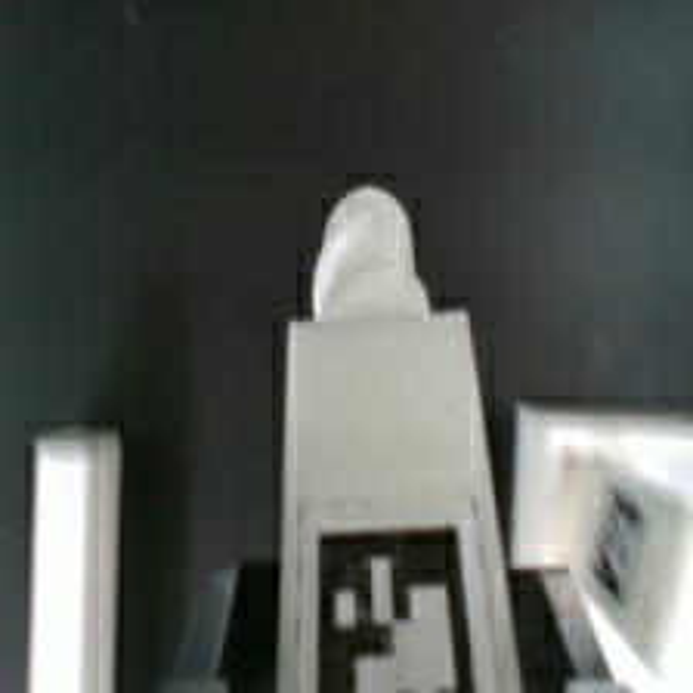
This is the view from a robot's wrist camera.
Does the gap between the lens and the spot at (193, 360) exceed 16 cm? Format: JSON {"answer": true}
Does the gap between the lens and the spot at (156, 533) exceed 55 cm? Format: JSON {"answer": false}
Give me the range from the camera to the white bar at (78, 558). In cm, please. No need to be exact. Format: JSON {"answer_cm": 22}
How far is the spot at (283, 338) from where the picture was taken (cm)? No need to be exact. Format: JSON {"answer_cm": 23}
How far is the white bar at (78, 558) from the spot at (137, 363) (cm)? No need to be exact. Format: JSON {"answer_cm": 5}
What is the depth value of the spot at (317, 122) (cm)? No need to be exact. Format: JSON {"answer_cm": 23}
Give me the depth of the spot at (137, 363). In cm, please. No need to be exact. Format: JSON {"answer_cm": 23}
